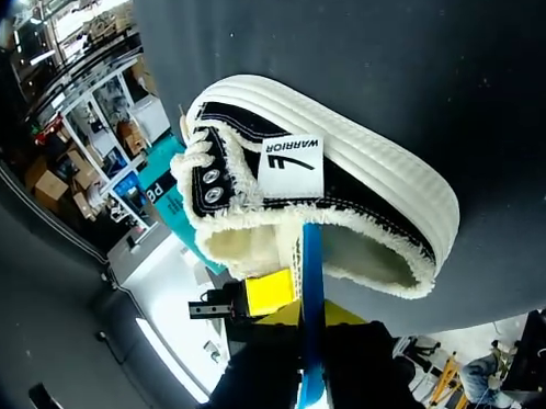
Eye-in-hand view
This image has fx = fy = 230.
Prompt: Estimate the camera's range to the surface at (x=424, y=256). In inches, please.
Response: 3 inches

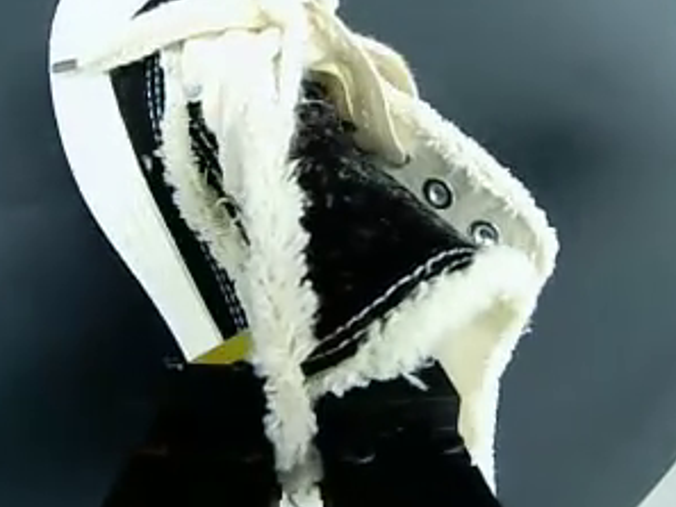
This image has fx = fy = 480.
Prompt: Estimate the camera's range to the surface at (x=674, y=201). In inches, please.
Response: 12 inches

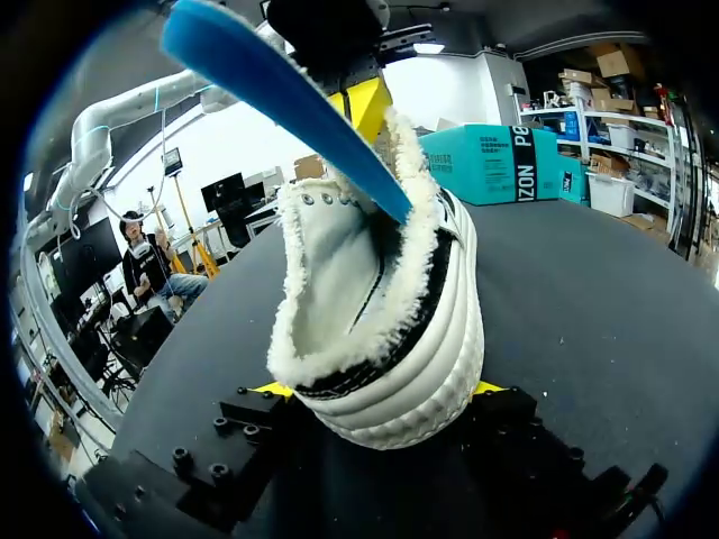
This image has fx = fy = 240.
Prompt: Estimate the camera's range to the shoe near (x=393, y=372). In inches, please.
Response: 2 inches

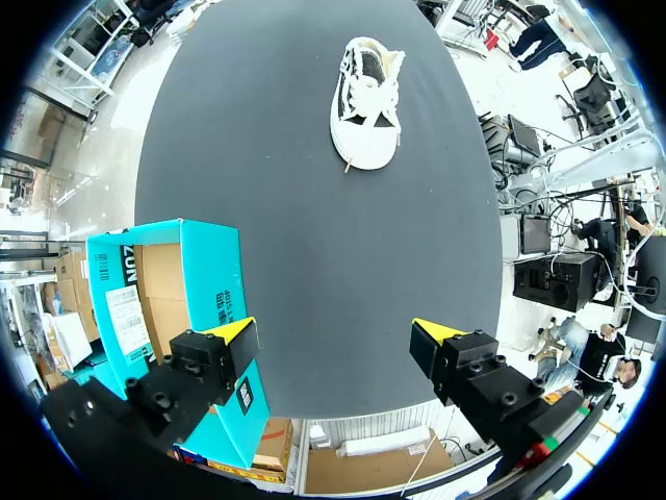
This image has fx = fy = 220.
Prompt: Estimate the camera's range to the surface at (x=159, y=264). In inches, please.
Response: 12 inches

